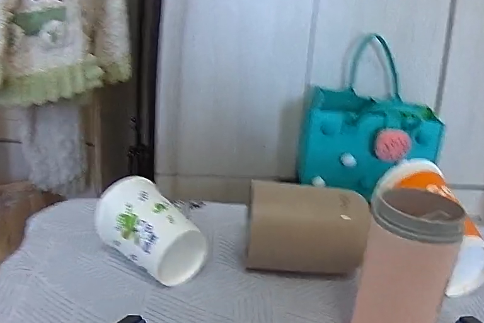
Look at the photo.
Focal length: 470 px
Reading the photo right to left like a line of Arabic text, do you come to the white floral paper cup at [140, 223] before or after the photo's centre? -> after
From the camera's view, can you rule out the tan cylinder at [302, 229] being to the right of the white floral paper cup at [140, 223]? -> no
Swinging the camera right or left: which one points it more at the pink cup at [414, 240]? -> right
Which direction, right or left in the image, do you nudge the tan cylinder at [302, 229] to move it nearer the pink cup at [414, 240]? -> right
